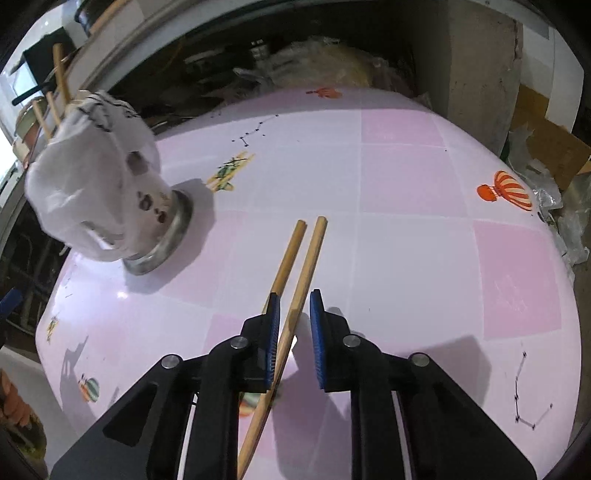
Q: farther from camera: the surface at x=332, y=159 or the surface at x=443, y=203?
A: The surface at x=332, y=159
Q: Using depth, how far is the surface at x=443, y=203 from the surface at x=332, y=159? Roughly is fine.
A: Approximately 5 in
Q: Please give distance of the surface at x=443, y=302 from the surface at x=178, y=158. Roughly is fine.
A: Approximately 15 in
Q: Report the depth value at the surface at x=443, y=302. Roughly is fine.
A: Approximately 5 in
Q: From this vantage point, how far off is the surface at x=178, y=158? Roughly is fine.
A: Approximately 12 in
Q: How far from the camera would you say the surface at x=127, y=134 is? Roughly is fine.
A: Approximately 5 in
